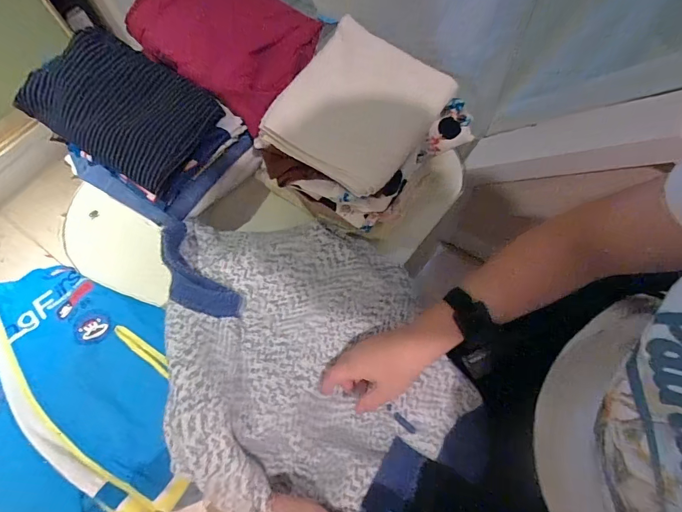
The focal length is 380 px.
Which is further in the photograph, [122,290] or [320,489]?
[122,290]

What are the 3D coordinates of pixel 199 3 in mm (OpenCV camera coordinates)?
(-185, -330, 498)

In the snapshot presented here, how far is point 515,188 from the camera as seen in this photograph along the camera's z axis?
815 mm

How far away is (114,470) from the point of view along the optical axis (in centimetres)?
46.7

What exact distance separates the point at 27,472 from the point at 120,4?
1280 mm

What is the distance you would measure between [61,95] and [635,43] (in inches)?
37.11

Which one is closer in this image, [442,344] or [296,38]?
[442,344]

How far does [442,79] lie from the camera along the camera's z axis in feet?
1.61

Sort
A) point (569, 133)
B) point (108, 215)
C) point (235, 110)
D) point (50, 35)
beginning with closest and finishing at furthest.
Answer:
point (235, 110)
point (108, 215)
point (569, 133)
point (50, 35)

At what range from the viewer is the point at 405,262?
1.888 ft

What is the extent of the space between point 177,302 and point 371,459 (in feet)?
1.07

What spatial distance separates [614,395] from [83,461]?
55.4cm

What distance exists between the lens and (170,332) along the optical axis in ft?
1.57

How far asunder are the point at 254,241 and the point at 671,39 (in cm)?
79.0

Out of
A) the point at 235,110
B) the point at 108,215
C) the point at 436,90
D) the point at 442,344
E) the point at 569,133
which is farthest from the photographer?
the point at 569,133

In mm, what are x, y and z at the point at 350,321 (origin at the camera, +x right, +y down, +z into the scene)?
(13, 89, 522)

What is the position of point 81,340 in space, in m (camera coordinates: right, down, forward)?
(-0.343, 0.112, 0.512)

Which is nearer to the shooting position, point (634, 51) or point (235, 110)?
point (235, 110)

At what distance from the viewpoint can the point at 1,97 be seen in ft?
4.05

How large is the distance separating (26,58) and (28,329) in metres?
1.10

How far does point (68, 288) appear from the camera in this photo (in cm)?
57.2

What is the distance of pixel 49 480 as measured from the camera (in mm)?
479

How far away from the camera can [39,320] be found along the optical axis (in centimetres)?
55.0
